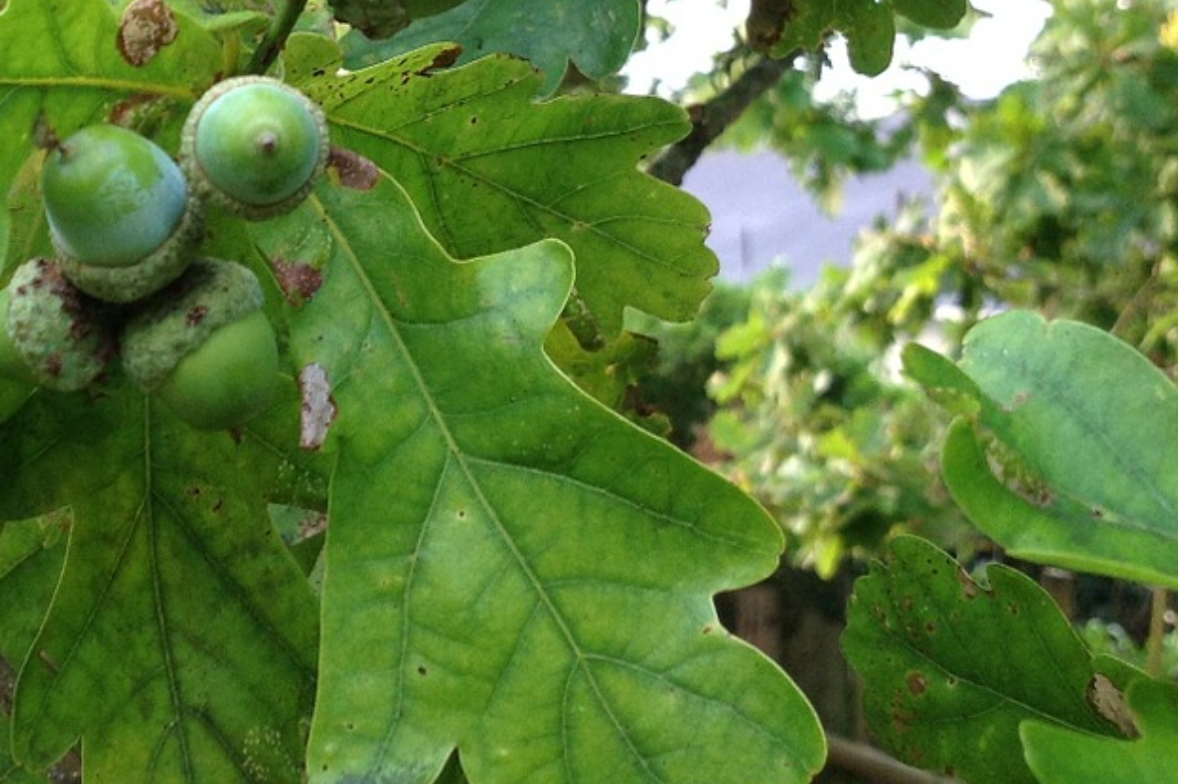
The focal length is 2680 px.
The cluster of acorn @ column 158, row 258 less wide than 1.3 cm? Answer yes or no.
No.
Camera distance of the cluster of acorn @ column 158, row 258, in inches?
10.0 in.
